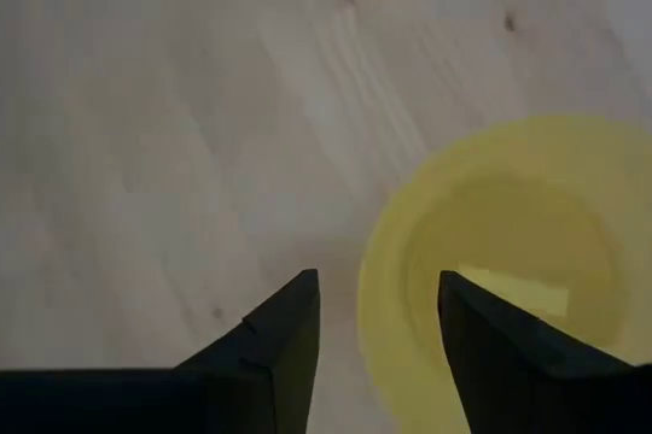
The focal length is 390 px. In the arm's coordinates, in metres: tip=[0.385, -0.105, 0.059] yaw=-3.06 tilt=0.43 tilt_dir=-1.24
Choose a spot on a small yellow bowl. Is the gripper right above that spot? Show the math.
Small yellow bowl: pixel (516, 271)
Spot straight below the gripper: (379, 269)
Error right in the picture ≈ 0.057 m
Error up in the picture ≈ 0.000 m
Picture right, in the arm's axes = (cos(yaw), sin(yaw)) = (cos(-3.06), sin(-3.06)) = (-0.997, -0.082)
Picture up, in the arm's axes = (-sin(yaw), cos(yaw)) = (0.082, -0.997)
Move = error right × picture right + error up × picture up = 0.057 × (-0.997, -0.082) + 0.000 × (0.082, -0.997) = (-0.057, -0.005) m
Target = tip + move = (0.385, -0.105) + (-0.057, -0.005) = (0.328, -0.110) m
Distance to move = √((-0.057)² + (-0.005)²) = 0.057 m
Lined up (within 0.02 m)? 0.057 ≥ 0.02, so no
